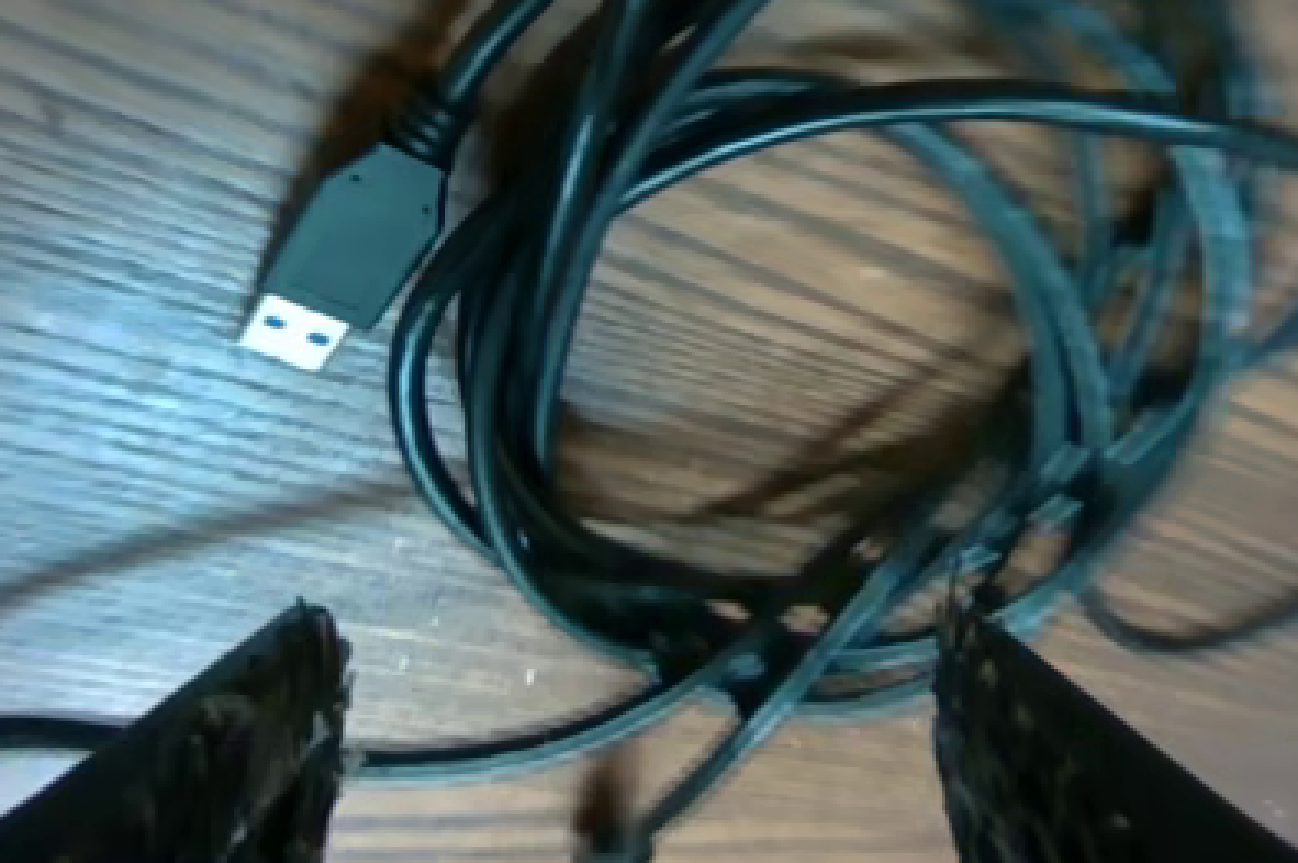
What depth does the camera see the USB plug at (344, 258) at (centimetres)?
It's roughly 13.7 centimeters from the lens.
Teleop here, how wide is the USB plug at (344, 258) so I can set the jaws (centimetres)?
Maybe 1.5 centimeters.
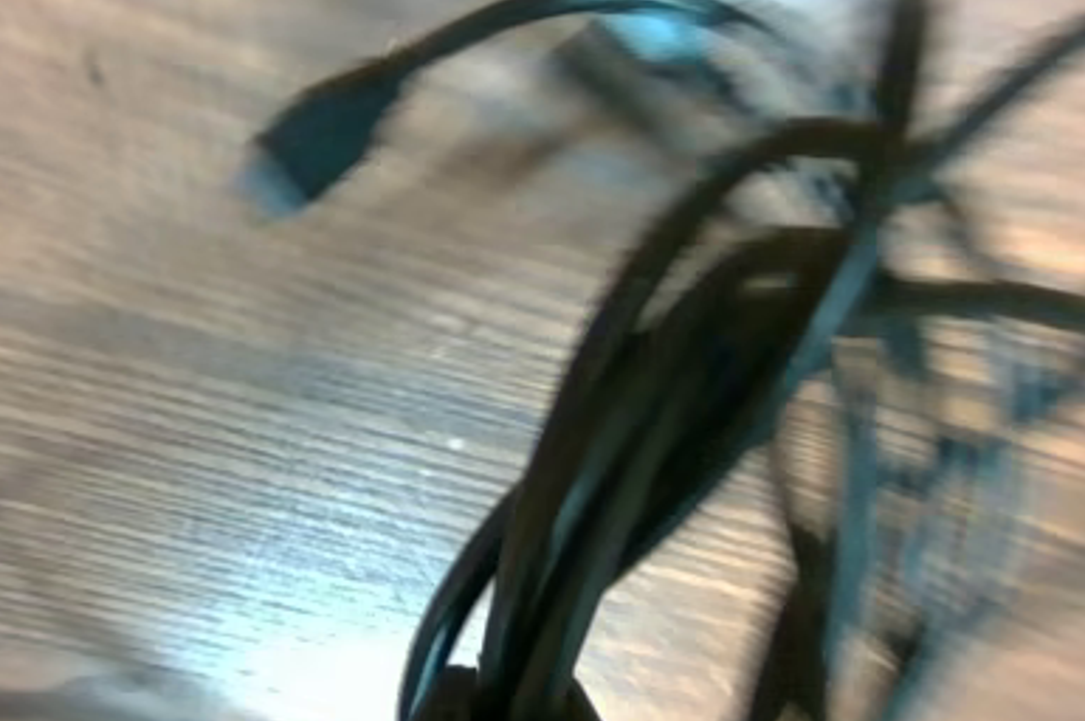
What depth does the camera see the plug at (319, 136) at (centimetres)?
It's roughly 19.3 centimeters from the lens.
Teleop here, how wide is the plug at (319, 136) so I can set the jaws (centimetres)?
Maybe 1.8 centimeters.
